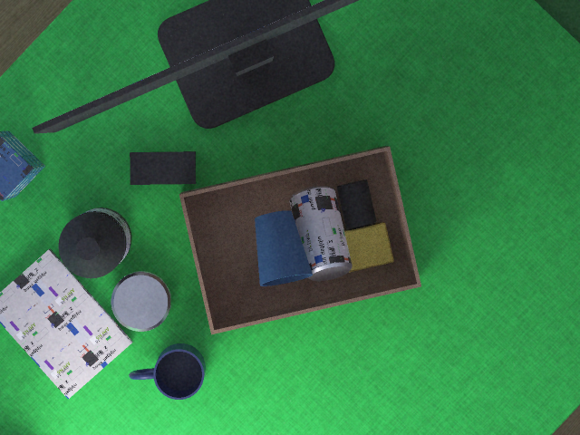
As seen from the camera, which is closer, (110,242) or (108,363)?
(110,242)

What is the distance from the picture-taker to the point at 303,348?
150.45 inches

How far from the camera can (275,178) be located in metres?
3.809

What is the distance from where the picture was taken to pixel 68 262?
11.700 ft

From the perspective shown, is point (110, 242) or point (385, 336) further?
point (385, 336)

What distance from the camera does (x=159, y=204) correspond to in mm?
3811

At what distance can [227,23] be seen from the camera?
12.445 ft

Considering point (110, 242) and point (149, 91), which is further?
point (149, 91)

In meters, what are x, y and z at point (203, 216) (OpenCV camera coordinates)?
(-0.124, -0.002, 3.810)

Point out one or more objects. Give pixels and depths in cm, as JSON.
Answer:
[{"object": "cylinder", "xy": [356, 204], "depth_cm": 376.7}, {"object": "bottle", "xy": [94, 242], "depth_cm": 350.1}]

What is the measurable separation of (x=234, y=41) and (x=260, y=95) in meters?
0.493

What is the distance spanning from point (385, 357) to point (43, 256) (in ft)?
1.674

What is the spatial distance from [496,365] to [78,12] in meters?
0.785

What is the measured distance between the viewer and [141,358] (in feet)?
12.530

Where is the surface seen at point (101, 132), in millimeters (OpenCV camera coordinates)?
(-270, -121, 3806)

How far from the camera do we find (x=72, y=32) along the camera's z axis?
12.470ft

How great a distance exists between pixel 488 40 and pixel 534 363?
1.541ft

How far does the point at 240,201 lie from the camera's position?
12.499ft
